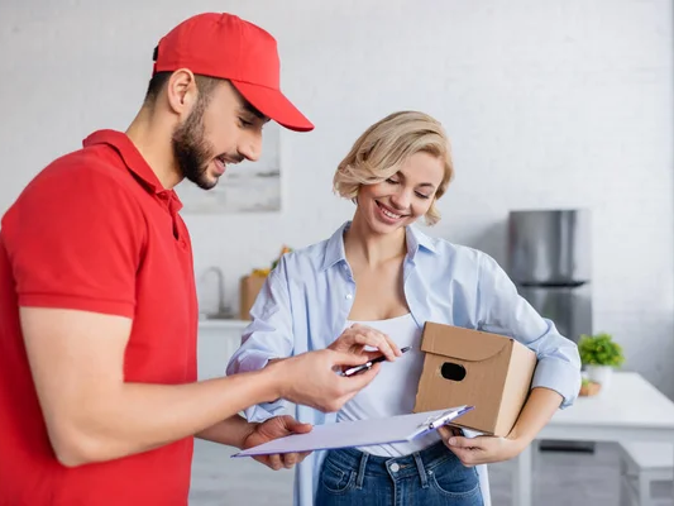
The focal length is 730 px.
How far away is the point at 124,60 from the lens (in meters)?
5.63

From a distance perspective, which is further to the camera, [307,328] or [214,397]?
[307,328]

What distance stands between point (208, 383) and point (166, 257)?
19 cm

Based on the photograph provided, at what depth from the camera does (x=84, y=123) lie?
5704 millimetres

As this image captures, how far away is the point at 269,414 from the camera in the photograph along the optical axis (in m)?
1.52

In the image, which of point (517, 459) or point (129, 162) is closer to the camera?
point (129, 162)

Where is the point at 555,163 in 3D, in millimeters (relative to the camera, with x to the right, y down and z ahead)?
(1500, -611, 5034)

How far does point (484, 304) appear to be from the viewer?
65.3 inches

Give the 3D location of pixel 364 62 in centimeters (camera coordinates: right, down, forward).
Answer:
(20, -137, 527)

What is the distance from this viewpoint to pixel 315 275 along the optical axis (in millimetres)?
1683

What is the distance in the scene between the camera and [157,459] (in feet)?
3.57

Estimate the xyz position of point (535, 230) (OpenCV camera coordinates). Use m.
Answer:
(1.23, -0.14, 4.54)

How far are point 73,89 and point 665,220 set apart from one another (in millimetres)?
4458

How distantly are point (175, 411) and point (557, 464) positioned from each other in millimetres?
3959

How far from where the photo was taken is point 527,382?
61.2 inches

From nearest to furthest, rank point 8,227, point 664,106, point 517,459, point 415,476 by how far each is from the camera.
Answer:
point 8,227 < point 415,476 < point 517,459 < point 664,106

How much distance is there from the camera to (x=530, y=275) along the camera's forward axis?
455 cm

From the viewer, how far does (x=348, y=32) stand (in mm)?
5298

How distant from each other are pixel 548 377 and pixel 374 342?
44cm

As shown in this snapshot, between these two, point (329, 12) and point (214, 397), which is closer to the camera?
point (214, 397)

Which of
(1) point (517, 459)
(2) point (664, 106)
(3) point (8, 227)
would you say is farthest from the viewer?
(2) point (664, 106)

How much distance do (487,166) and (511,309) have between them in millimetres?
3613

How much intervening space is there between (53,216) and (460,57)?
4599 mm
